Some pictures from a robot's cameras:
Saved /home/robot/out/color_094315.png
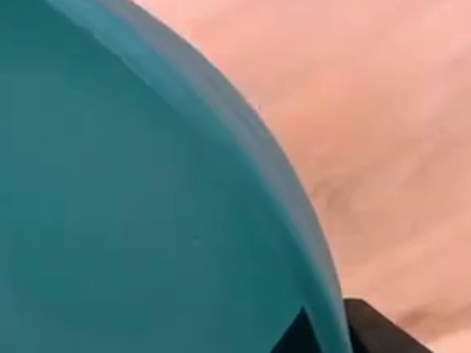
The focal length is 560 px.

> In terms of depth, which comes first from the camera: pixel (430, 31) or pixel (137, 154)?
pixel (137, 154)
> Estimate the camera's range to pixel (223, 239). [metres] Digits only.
0.121
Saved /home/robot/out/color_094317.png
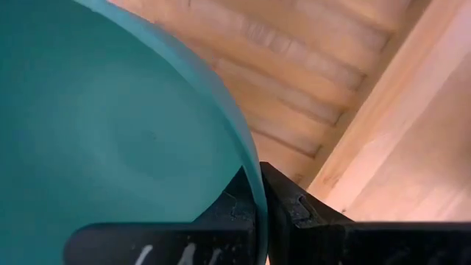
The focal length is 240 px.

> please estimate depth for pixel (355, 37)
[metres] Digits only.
0.142
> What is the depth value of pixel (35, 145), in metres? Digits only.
0.131
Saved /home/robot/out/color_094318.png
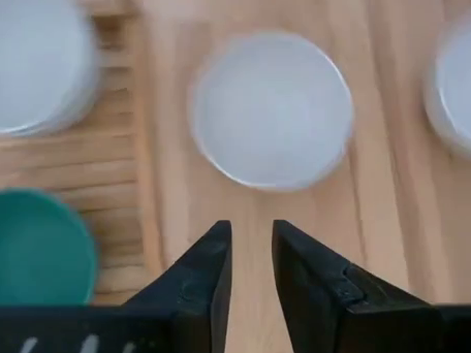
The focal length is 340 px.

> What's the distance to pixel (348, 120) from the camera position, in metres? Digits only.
0.317
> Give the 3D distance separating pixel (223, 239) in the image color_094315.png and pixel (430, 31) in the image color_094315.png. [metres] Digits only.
0.187
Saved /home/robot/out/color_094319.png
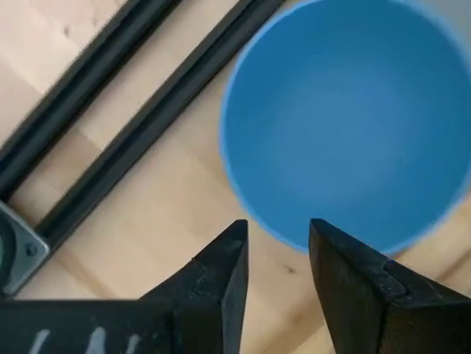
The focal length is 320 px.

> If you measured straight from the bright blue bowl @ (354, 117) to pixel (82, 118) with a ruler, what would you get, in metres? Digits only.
0.198
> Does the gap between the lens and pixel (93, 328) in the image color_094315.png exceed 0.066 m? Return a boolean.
True
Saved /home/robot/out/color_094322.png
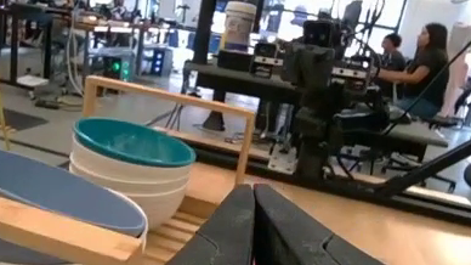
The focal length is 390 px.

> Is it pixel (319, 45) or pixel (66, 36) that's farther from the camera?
pixel (66, 36)
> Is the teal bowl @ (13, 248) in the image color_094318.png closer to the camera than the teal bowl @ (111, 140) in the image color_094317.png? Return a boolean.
False
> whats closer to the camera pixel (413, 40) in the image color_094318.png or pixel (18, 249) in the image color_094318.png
pixel (18, 249) in the image color_094318.png
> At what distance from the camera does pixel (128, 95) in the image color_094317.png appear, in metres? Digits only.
0.124
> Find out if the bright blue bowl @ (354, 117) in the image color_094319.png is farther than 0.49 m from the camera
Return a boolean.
False
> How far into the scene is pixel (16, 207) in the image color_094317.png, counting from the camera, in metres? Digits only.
0.130
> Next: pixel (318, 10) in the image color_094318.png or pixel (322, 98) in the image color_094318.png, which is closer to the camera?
pixel (322, 98) in the image color_094318.png
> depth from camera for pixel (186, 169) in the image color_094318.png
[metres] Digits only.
0.378
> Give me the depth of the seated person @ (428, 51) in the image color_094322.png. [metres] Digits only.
3.384
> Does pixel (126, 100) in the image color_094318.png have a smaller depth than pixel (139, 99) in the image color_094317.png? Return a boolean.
False
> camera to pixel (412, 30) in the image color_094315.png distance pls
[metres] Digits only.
0.261
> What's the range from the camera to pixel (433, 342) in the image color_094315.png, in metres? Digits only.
0.282
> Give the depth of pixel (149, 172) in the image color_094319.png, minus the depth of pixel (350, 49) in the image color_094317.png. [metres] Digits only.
0.106
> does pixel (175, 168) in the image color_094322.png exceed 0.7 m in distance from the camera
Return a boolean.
False
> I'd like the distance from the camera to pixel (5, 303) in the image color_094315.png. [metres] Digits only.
0.146
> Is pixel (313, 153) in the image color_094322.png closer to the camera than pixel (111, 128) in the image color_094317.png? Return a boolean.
False
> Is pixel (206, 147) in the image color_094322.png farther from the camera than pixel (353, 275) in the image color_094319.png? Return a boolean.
True
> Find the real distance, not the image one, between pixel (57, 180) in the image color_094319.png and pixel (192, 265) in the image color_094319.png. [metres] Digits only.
0.213
